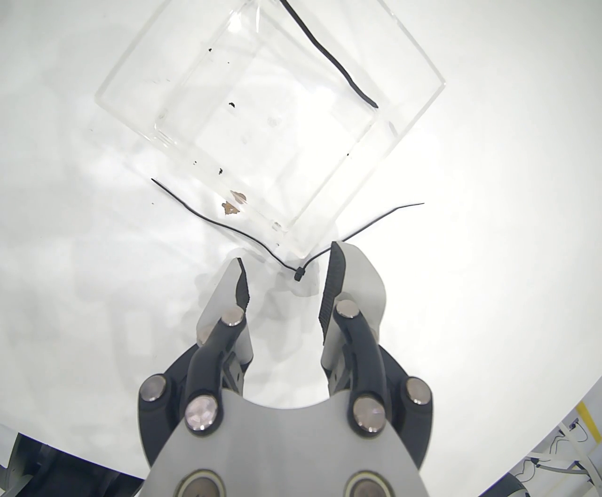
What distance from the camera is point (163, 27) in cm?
9.9

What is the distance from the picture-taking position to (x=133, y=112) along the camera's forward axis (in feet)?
0.350

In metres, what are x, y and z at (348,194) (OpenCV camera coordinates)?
(0.034, -0.029, 0.140)

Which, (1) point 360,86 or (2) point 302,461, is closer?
(2) point 302,461

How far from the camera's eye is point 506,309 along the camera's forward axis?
7.77 inches

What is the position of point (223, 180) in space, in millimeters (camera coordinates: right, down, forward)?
(-39, -33, 124)

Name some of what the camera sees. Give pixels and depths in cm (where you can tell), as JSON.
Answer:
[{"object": "clear tray", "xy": [264, 117]}, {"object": "table", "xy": [493, 282], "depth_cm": 18.6}]

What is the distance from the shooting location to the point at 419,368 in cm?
19.3

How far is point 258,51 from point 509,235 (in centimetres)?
23.0

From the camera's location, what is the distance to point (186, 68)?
0.106 metres

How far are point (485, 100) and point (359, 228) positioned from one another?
0.417ft

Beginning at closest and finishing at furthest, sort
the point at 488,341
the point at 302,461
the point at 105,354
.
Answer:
1. the point at 302,461
2. the point at 105,354
3. the point at 488,341

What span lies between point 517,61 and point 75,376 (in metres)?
0.379

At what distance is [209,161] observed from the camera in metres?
0.120

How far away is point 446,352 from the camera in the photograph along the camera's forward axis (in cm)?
19.5

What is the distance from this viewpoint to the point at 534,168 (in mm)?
168

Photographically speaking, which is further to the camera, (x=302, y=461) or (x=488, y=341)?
(x=488, y=341)

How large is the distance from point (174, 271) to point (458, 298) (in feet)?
0.711
